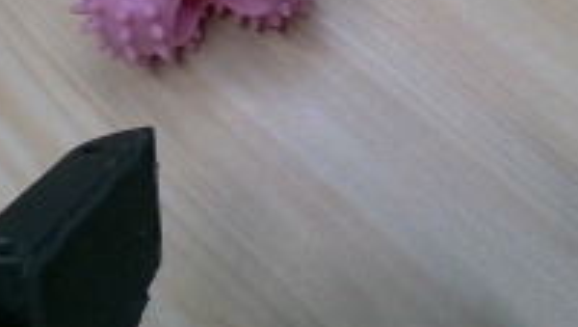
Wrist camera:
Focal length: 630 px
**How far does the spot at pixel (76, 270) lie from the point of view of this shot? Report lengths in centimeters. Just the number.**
7.1

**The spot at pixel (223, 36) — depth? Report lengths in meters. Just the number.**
0.159

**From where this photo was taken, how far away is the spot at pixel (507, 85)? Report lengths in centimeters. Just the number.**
14.9

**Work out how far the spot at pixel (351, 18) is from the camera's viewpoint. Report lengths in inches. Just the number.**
6.3

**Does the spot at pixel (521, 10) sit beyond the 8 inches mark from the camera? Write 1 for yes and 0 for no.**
0

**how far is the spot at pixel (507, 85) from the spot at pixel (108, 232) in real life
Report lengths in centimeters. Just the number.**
10.7

